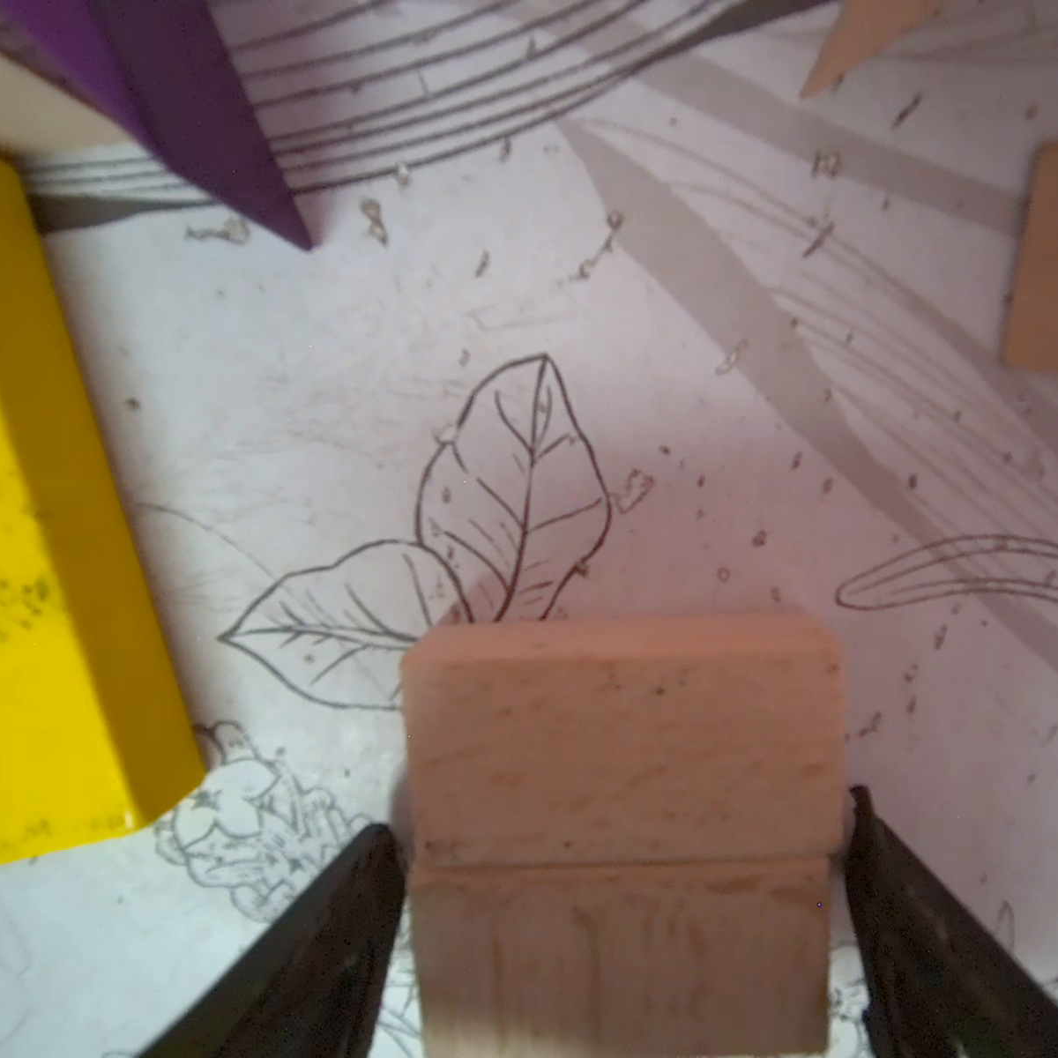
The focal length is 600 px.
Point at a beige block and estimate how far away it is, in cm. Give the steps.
Position in the image: (647, 740)
Endpoints: (408, 748), (842, 732)
Apparent span = √((842 - 408)² + (748 - 732)²) = 434 px
Physical span ≈ 5.9 cm
Distance = focal length · physical span / apparent span = 600 · 5.9 / 434 = 8.2 cm
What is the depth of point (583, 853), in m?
0.08
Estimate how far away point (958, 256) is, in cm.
8.6
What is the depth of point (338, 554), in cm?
9.3
